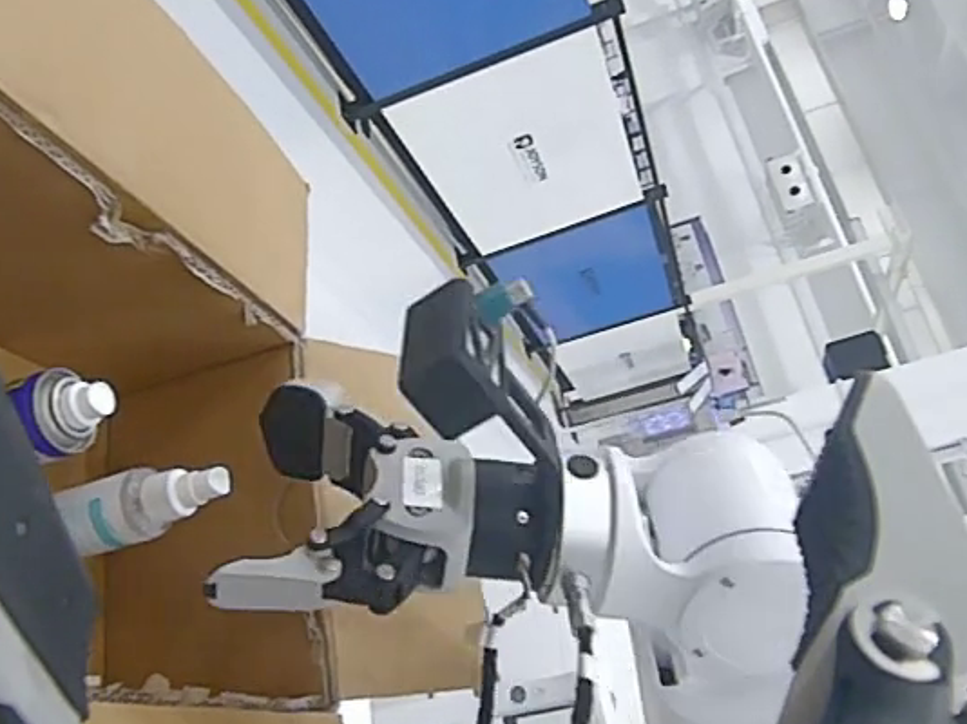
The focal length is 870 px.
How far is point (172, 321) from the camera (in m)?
0.53
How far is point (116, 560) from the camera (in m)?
0.56
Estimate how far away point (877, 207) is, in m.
6.28
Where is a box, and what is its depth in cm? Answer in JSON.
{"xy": [29, 161], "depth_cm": 38.5}
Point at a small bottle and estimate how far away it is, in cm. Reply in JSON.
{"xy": [62, 408], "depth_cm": 41.5}
